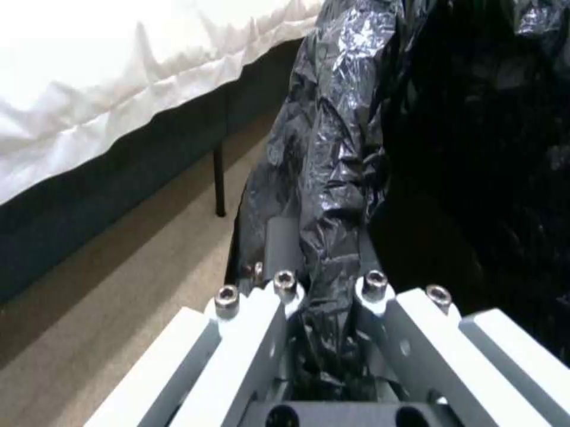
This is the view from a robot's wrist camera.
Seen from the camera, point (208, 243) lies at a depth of 75.0 cm.
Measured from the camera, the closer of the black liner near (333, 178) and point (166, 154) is the black liner near (333, 178).
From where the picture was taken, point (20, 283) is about 37.6 cm away.
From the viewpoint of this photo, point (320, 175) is 10.9 cm away.
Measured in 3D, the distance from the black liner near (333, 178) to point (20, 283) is 46.0 cm.
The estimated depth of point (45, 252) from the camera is 39.1 cm.
